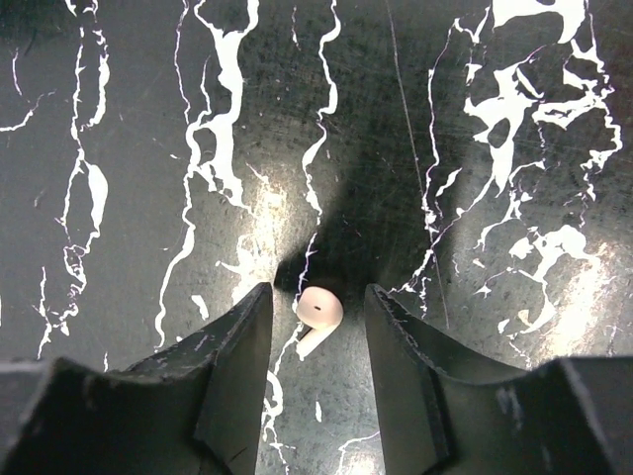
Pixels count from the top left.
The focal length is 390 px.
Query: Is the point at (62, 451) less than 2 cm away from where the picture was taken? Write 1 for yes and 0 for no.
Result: 0
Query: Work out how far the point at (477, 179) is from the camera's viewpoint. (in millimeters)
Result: Approximately 136 mm.
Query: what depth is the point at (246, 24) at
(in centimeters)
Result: Approximately 13.6 cm.
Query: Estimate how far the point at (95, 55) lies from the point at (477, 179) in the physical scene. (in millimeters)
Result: Approximately 151 mm.
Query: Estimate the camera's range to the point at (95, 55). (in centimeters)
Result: Approximately 14.8 cm.
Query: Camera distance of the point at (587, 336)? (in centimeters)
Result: Approximately 14.3 cm.
